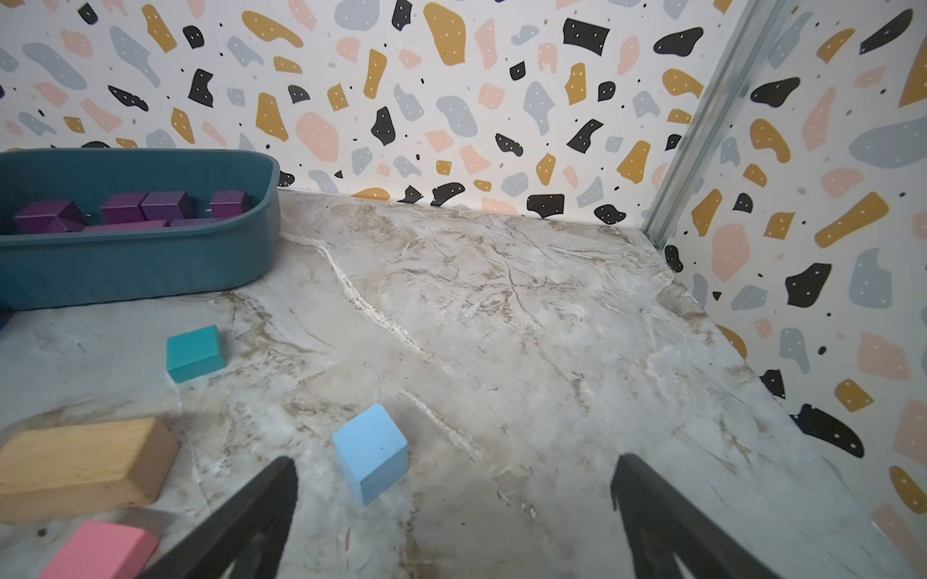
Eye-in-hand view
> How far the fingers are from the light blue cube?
8.6 centimetres
